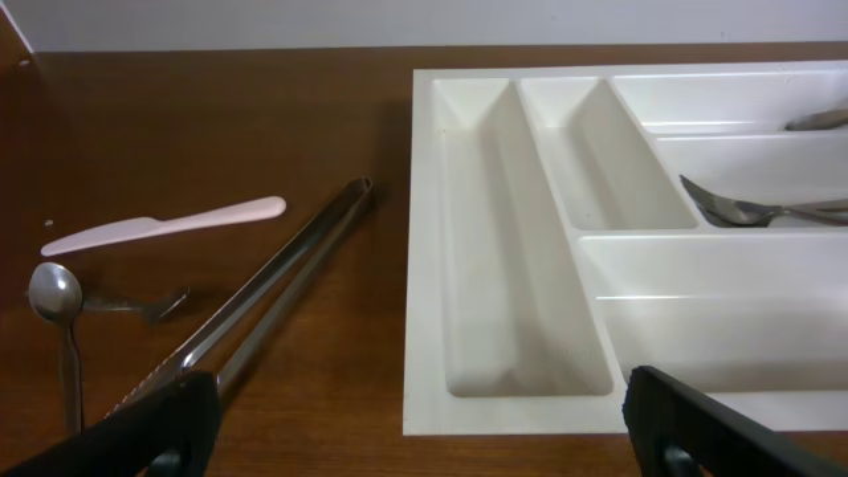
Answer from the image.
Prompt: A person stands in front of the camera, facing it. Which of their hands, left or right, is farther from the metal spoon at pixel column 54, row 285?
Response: Left.

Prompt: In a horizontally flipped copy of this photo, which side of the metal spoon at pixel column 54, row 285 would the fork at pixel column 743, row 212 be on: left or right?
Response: Left.

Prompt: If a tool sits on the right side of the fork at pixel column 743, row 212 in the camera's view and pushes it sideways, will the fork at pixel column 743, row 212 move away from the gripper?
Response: No.

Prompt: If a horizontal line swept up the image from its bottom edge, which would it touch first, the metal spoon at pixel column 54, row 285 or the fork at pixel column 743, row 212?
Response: The metal spoon.

